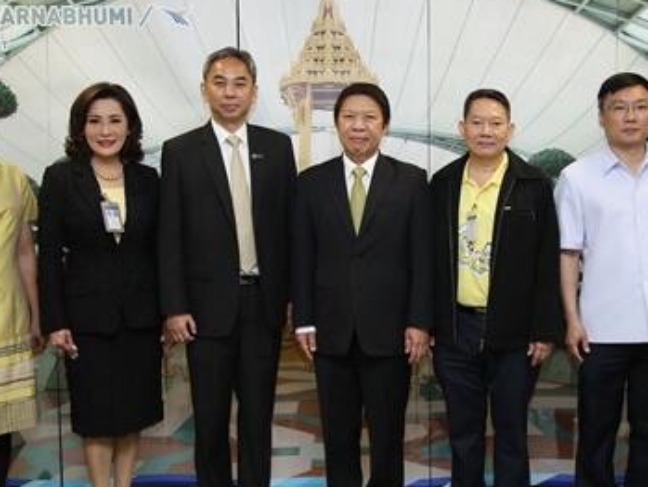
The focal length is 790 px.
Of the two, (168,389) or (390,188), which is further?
(168,389)

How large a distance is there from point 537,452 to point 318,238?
157 centimetres

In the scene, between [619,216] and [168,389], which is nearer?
[619,216]

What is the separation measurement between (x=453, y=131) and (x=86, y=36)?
1615 millimetres

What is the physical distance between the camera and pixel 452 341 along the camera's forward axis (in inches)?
108

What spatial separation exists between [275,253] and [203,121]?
0.87 m

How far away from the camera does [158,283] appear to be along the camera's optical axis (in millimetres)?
2807

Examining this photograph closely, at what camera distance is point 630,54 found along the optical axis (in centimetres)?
338

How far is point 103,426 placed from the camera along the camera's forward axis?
2808mm

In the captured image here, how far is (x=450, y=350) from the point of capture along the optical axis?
279cm

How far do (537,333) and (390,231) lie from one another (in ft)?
2.03

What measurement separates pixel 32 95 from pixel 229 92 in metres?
1.09

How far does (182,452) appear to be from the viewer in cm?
356

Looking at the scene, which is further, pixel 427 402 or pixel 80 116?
pixel 427 402

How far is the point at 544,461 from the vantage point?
3.52 metres

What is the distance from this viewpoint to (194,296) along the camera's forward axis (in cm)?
280

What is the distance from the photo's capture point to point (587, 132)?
3400 millimetres

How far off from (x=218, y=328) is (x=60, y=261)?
1.93 ft

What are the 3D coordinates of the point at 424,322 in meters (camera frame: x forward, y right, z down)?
(2.70, 0.35, 0.27)

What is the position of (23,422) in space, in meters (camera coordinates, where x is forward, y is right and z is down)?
(2.84, -1.06, 0.63)

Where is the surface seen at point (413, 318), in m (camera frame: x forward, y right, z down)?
(2.69, 0.31, 0.26)
